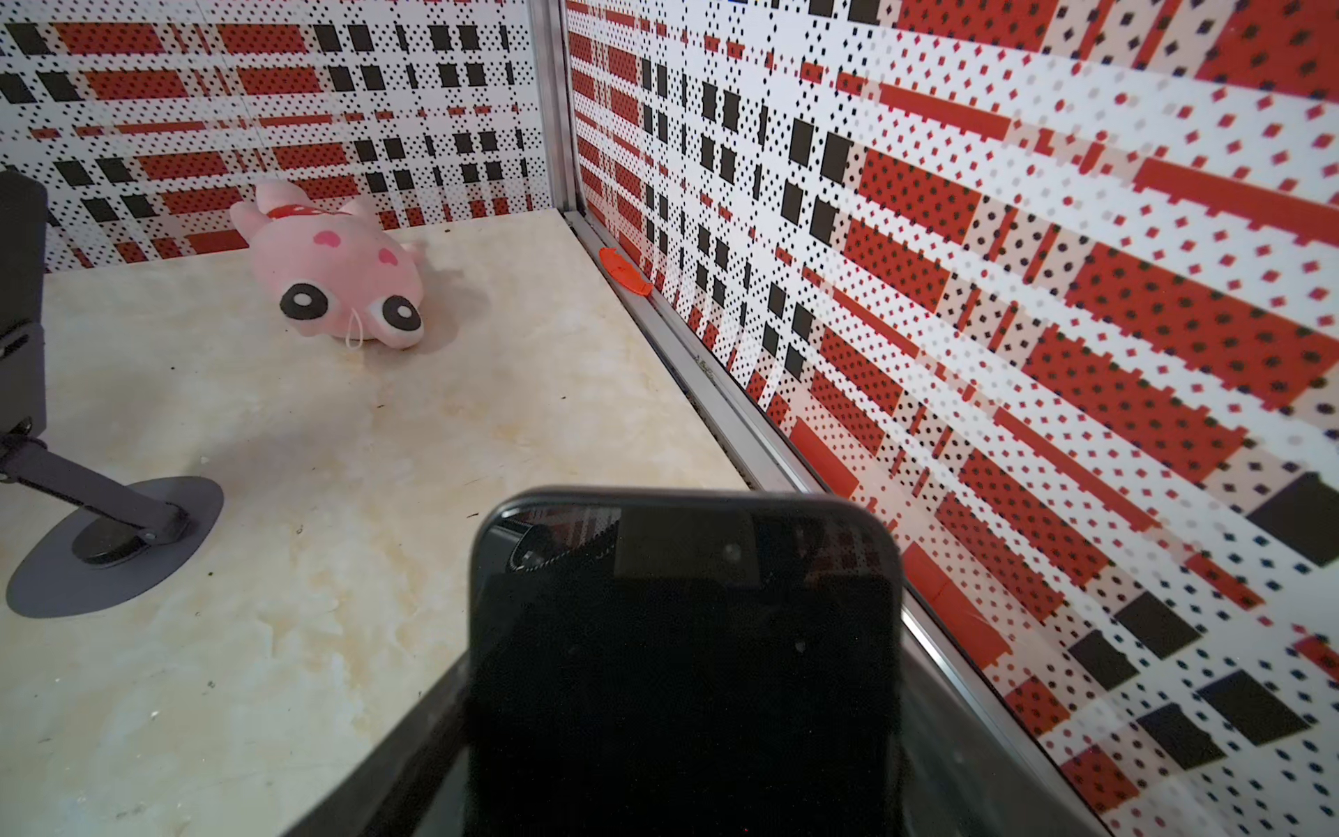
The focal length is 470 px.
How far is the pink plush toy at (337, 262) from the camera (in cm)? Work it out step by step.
Real size ≈ 9.5 cm
Opposite edges: (281, 311), (379, 226)
Size in the image = √((379 − 281)² + (311 − 226)²) = 130 px
Depth = focal length × real size / size in the image = 470 × 9.5 / 130 = 34.3 cm
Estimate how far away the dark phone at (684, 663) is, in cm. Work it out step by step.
Real size ≈ 6.8 cm
Opposite edges: (471, 661), (896, 665)
Size in the image = √((896 − 471)² + (665 − 661)²) = 425 px
Depth = focal length × real size / size in the image = 470 × 6.8 / 425 = 7.5 cm
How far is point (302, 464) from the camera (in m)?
0.304
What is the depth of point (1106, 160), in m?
0.159
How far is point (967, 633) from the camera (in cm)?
26.2
